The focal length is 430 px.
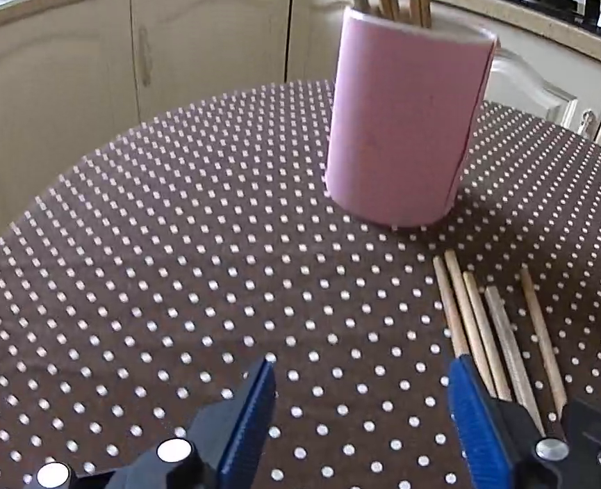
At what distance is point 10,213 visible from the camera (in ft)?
2.622

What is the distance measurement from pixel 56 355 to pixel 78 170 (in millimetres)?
157

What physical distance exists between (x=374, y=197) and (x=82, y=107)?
826mm

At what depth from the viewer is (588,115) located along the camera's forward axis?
575 mm

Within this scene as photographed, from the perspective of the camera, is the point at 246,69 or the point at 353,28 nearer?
the point at 353,28

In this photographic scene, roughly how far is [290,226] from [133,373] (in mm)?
115

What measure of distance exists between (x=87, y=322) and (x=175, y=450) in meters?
0.126

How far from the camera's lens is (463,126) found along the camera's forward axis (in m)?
0.203

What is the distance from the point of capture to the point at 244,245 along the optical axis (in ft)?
0.722

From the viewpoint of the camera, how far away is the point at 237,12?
92.8cm

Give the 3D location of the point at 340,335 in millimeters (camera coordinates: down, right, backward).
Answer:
(39, 16, -178)

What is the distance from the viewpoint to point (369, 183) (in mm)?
227

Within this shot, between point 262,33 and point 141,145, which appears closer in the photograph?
point 141,145

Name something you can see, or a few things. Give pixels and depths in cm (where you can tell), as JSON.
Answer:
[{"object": "polka-dot table", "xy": [149, 282], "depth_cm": 19.7}, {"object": "pink cylindrical holder", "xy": [402, 122], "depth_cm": 19.9}, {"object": "sink", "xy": [0, 7]}]

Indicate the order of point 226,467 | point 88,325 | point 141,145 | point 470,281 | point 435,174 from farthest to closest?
point 141,145, point 435,174, point 470,281, point 88,325, point 226,467

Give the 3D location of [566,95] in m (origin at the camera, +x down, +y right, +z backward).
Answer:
(-0.263, 0.446, -0.594)

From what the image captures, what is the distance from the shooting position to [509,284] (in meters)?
0.204

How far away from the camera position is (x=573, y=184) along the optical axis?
0.957 ft
